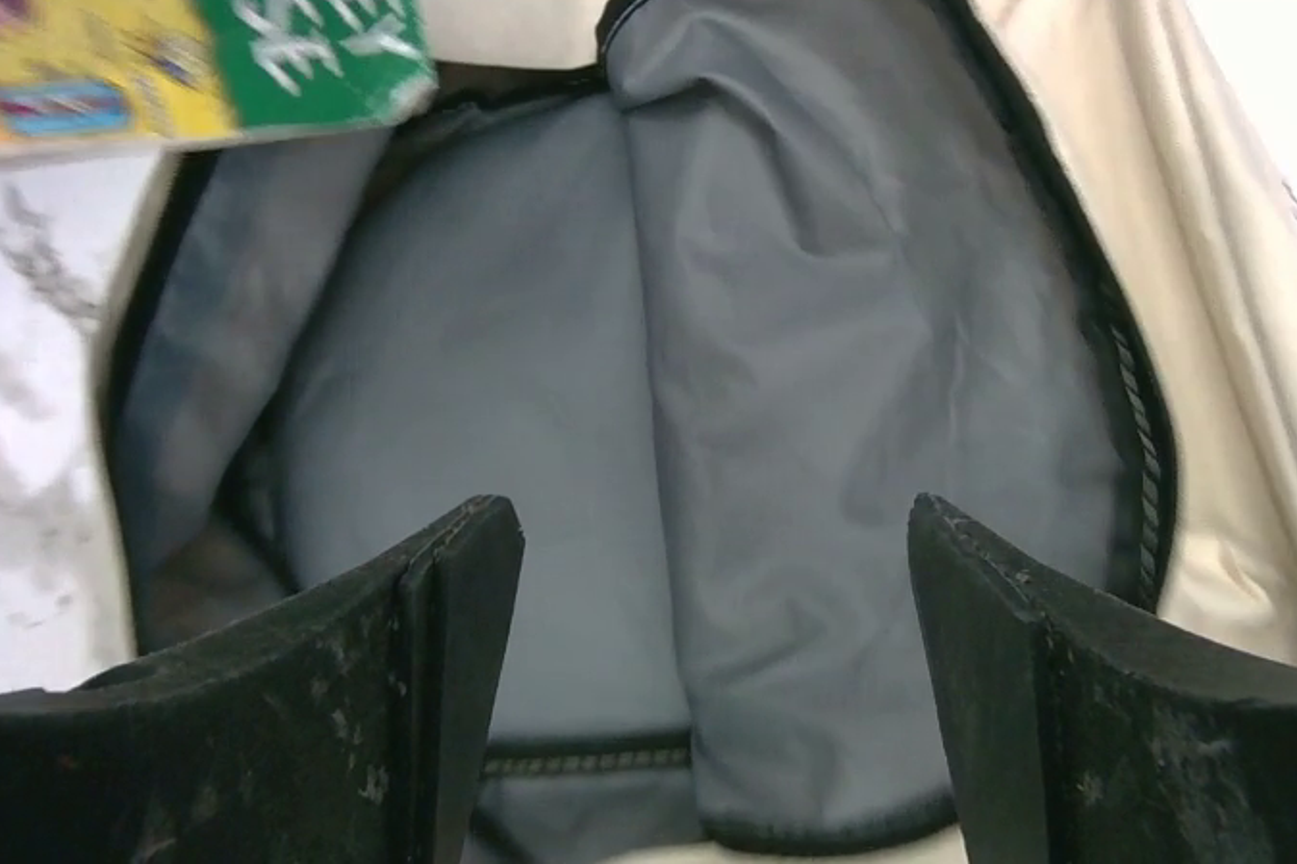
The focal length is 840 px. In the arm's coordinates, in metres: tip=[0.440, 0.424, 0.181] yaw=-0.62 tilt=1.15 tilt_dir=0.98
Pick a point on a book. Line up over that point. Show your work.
Book: pixel (97, 41)
Going straight down, the gripper lands at: (752, 569)
Gap right in the picture ≈ -0.121 m
Gap up in the picture ≈ 0.093 m
Picture right, in the arm's axes = (cos(yaw), sin(yaw)) = (cos(-0.62), sin(-0.62)) = (0.814, -0.581)
Picture up, in the arm's axes = (-sin(yaw), cos(yaw)) = (0.581, 0.814)
Move = gap right × picture right + gap up × picture up = -0.121 × (0.814, -0.581) + 0.093 × (0.581, 0.814) = (-0.044, 0.146) m
New position = tip + move = (0.440, 0.424) + (-0.044, 0.146) = (0.396, 0.570) m
Length of the move = √((-0.044)² + 0.146²) = 0.152 m
Lined up to begin with (within 0.02 m)? 0.152 ≥ 0.02, so no
